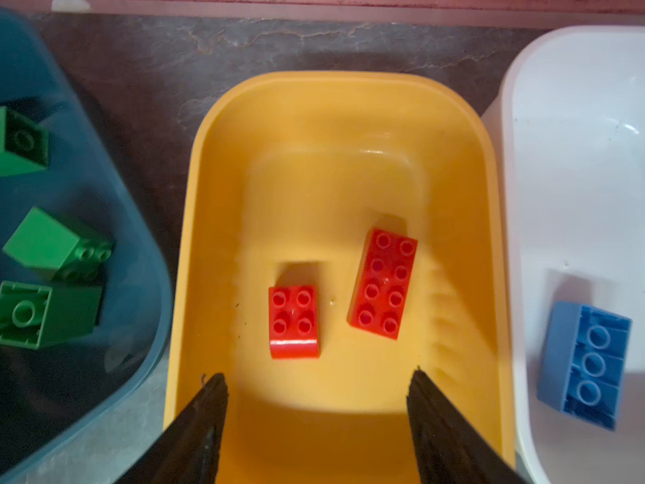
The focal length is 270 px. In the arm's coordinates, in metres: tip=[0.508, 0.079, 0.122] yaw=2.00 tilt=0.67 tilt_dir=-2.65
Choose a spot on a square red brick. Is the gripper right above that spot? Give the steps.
Square red brick: at (293, 320)
Where the gripper would land: (316, 346)
Offset right in the picture: about -0.015 m
Offset up in the picture: about 0.015 m
Picture right, in the arm's axes = (cos(yaw), sin(yaw)) = (cos(2.00), sin(2.00)) = (-0.416, 0.909)
Picture up, in the arm's axes = (-sin(yaw), cos(yaw)) = (-0.909, -0.416)
Move = offset right * picture right + offset up * picture up = -0.015 * (-0.416, 0.909) + 0.015 * (-0.909, -0.416) = (-0.007, -0.020) m
Target = tip + move = (0.508, 0.079) + (-0.007, -0.020) = (0.501, 0.059) m
Length of the move = sqrt((-0.007)^2 + (-0.020)^2) = 0.021 m
Lined up (within 0.02 m)? 0.021 >= 0.02, so no
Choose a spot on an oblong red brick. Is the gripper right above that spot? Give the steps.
Oblong red brick: at (384, 282)
Where the gripper would land: (316, 346)
Offset right in the picture: about 0.044 m
Offset up in the picture: about 0.037 m
Picture right, in the arm's axes = (cos(yaw), sin(yaw)) = (cos(2.00), sin(2.00)) = (-0.416, 0.909)
Picture up, in the arm's axes = (-sin(yaw), cos(yaw)) = (-0.909, -0.416)
Move = offset right * picture right + offset up * picture up = 0.044 * (-0.416, 0.909) + 0.037 * (-0.909, -0.416) = (-0.052, 0.025) m
Target = tip + move = (0.508, 0.079) + (-0.052, 0.025) = (0.456, 0.104) m
Length of the move = sqrt((-0.052)^2 + 0.025^2) = 0.058 m
Lined up (within 0.02 m)? 0.058 >= 0.02, so no
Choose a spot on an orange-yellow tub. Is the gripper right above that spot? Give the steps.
Orange-yellow tub: at (342, 79)
Where the gripper would land: (316, 346)
Offset right in the picture: about 0.016 m
Offset up in the picture: about 0.141 m
Picture right, in the arm's axes = (cos(yaw), sin(yaw)) = (cos(2.00), sin(2.00)) = (-0.416, 0.909)
Picture up, in the arm's axes = (-sin(yaw), cos(yaw)) = (-0.909, -0.416)
Move = offset right * picture right + offset up * picture up = 0.016 * (-0.416, 0.909) + 0.141 * (-0.909, -0.416) = (-0.135, -0.044) m
Target = tip + move = (0.508, 0.079) + (-0.135, -0.044) = (0.373, 0.035) m
Length of the move = sqrt((-0.135)^2 + (-0.044)^2) = 0.142 m
Lined up (within 0.02 m)? 0.142 >= 0.02, so no
